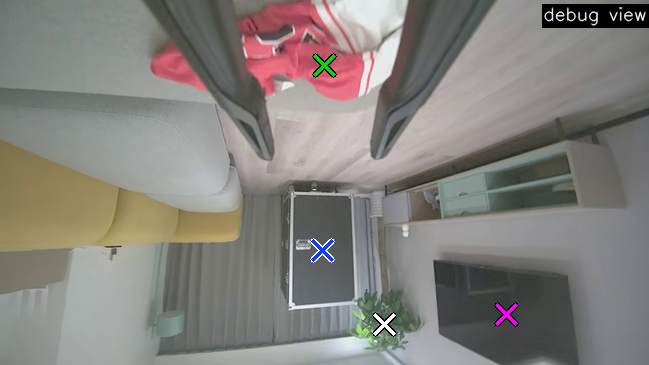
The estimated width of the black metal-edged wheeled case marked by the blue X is 0.7 m.
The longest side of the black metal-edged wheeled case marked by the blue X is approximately 1.2 m.
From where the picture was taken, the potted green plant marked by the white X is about 2.8 m away.
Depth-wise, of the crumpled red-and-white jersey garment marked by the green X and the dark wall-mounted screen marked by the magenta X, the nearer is the crumpled red-and-white jersey garment.
